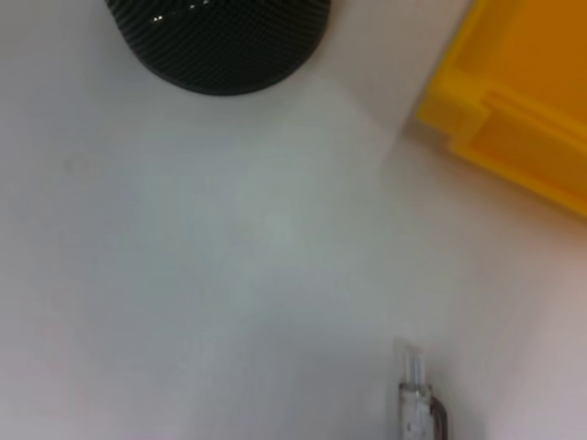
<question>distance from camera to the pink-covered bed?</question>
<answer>No pink-covered bed in view, so I can't say.</answer>
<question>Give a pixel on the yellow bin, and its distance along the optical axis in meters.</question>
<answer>(515,101), 0.140 metres</answer>
